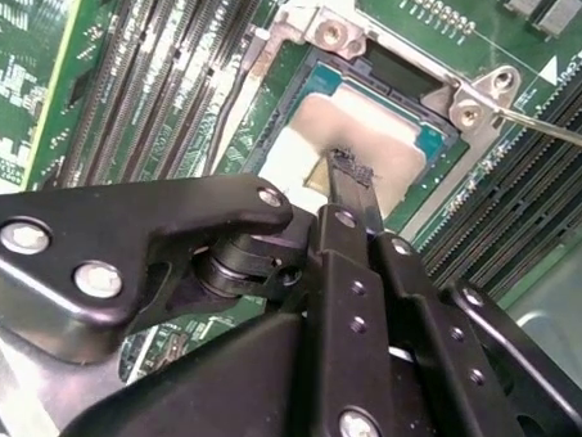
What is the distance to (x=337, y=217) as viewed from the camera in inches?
4.93

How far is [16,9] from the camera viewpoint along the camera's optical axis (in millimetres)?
142

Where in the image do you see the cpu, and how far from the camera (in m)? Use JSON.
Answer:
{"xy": [321, 125], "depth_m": 0.149}

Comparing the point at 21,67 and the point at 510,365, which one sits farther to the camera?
the point at 21,67

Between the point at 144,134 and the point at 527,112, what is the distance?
0.117 metres

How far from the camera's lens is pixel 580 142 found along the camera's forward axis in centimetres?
11.7

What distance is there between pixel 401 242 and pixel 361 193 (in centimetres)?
2.2

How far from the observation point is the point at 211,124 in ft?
0.513

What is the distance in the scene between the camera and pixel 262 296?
11.7cm

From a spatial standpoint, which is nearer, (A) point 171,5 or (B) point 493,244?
(A) point 171,5

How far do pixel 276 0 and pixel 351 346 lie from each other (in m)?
0.099

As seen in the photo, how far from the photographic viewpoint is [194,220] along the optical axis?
0.317 feet

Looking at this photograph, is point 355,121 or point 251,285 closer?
point 251,285

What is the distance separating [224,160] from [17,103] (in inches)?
2.59

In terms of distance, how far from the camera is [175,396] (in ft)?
0.208

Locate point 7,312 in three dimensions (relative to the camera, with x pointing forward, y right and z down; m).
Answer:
(0.068, -0.038, 0.013)

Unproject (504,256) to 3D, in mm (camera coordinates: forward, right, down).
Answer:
(180, 76, 14)

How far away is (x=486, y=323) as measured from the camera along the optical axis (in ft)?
0.374
